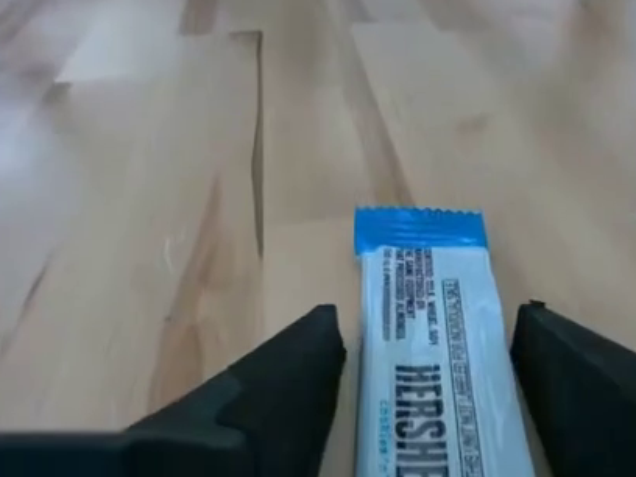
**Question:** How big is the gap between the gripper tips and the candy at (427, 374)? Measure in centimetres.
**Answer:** 1.8 cm

